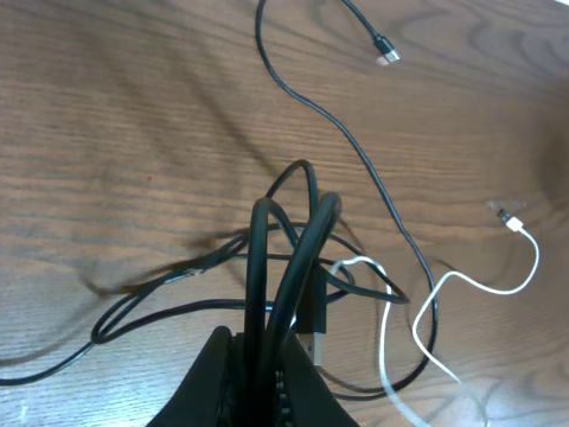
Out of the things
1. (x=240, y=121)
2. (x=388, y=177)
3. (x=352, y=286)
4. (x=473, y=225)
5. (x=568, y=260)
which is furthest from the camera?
(x=568, y=260)

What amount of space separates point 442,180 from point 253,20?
0.283 metres

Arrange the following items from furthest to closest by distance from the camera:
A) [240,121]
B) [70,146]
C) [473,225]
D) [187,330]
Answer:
[473,225] → [240,121] → [187,330] → [70,146]

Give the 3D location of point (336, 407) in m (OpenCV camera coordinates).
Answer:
(0.008, 0.030, 0.061)

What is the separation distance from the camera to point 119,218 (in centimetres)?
29.5

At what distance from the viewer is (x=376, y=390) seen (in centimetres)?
41.1

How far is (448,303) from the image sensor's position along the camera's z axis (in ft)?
1.539

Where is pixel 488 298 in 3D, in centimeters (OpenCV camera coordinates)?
(25.7, 10.7, 50.5)

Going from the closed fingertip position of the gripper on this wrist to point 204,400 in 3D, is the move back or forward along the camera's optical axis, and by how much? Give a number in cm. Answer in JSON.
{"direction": "back", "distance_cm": 3.4}

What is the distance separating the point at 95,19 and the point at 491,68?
1.596 feet

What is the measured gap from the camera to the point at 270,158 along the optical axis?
0.364 meters

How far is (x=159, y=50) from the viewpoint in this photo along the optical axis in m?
0.317

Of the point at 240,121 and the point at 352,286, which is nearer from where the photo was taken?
the point at 240,121

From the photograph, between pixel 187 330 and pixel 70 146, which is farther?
pixel 187 330

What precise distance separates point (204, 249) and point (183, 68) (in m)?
0.158

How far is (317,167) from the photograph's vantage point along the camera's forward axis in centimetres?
38.8

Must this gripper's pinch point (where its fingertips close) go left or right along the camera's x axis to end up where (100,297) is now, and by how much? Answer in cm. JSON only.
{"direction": "left", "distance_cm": 13.4}

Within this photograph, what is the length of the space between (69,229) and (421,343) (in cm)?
38.1

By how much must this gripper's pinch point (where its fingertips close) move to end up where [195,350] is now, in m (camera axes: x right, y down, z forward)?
(-0.068, 0.082, 0.225)

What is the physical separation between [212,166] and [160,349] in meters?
0.159

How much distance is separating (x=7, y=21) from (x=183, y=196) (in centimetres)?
18.0

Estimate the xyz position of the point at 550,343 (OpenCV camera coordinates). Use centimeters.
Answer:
(37.0, 18.2, 56.3)

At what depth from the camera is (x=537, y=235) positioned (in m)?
0.560

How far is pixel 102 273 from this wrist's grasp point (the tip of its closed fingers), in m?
0.234

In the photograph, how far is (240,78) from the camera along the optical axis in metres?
0.352

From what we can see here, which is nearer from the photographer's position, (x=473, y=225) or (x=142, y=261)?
(x=142, y=261)

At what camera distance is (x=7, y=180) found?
0.852 ft
